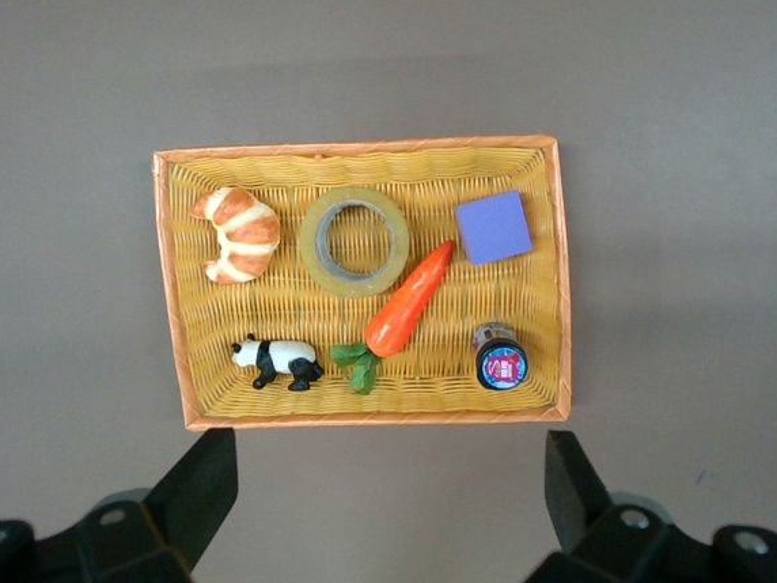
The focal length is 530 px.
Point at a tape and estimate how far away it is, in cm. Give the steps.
Position in the image: (352, 284)
Edges: (353, 186), (353, 296)
Apparent size = 296 - 186 = 110 px
Real size: about 10.9 cm
Depth = focal length * real size / apparent size = 530 * 10.9 / 110 = 52.5 cm
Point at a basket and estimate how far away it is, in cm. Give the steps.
Position in the image: (427, 385)
Edges: (166, 292), (569, 276)
Apparent size = sqrt((569 - 166)^2 + (292 - 276)^2) = 403 px
Real size: about 39.7 cm
Depth = focal length * real size / apparent size = 530 * 39.7 / 403 = 52.2 cm
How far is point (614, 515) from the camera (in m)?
0.107
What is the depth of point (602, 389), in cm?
58.9
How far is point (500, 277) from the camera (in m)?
0.569
